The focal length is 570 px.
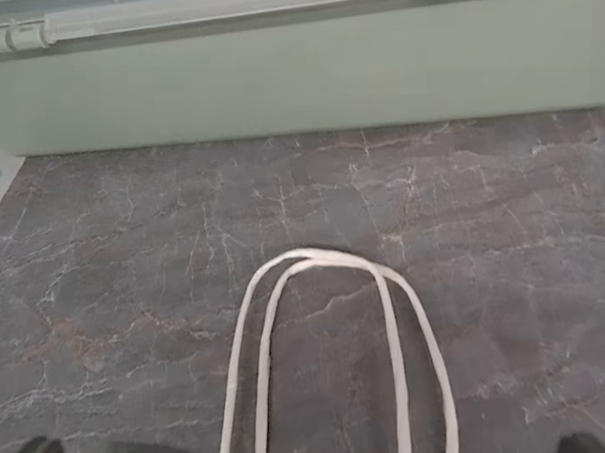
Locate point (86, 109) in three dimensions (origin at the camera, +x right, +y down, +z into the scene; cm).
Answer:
(-12.7, -6.7, 33.1)

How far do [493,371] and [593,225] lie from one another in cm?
8.5

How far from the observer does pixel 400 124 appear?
1.050 ft

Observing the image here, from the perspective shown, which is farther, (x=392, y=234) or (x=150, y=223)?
(x=150, y=223)

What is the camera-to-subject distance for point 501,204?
0.29 meters

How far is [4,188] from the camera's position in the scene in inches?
16.02

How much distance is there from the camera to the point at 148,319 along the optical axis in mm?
296

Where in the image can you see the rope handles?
(338, 363)

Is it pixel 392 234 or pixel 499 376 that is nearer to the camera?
pixel 499 376

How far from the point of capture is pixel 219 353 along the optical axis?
0.28 m

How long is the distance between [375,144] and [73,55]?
17.2cm

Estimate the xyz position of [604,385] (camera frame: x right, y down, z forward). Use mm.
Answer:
(119, 57, 234)

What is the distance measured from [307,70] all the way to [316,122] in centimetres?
4.1

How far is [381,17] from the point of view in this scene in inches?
9.99

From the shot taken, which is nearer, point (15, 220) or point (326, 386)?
point (326, 386)

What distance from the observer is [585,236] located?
270 millimetres

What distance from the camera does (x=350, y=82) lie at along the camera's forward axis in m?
0.29

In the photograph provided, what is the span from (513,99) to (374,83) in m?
0.07
